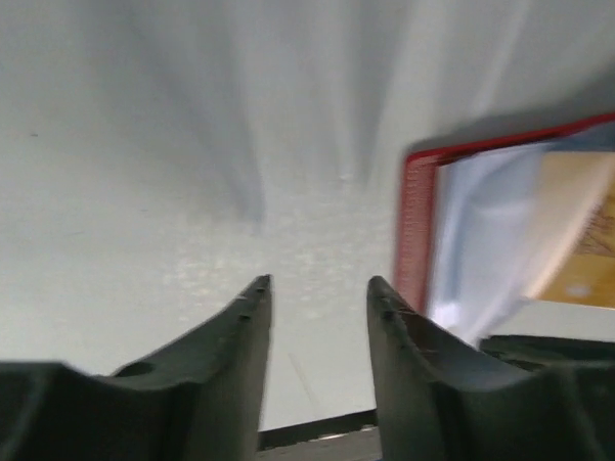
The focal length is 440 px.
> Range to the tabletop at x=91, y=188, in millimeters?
Around 129 mm.
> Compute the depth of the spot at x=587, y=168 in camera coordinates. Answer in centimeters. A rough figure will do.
16 cm or so.
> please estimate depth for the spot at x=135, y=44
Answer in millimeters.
Depth: 107 mm.
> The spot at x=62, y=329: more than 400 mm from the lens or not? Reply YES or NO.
NO
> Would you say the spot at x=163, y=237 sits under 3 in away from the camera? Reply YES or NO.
NO
